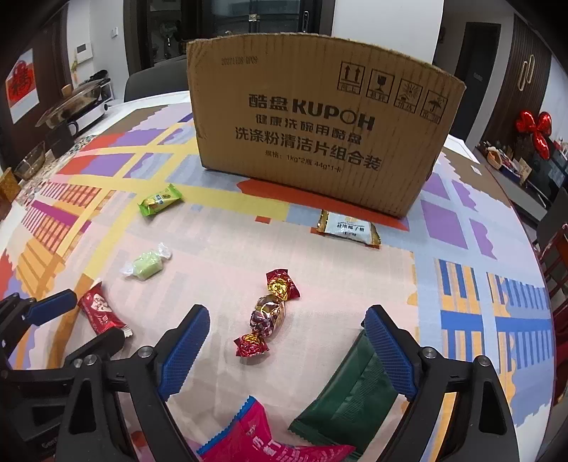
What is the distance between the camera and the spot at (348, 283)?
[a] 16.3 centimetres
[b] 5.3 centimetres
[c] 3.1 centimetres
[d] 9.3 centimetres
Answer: [a]
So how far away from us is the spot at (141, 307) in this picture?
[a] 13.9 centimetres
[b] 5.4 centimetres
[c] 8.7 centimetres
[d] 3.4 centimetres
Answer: [a]
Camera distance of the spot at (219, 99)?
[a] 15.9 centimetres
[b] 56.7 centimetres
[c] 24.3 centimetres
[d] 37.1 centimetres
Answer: [a]
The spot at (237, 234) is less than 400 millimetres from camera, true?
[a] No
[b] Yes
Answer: [b]
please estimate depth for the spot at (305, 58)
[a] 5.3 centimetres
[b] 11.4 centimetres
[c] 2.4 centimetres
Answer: [b]
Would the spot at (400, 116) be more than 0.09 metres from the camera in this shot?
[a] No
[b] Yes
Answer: [b]
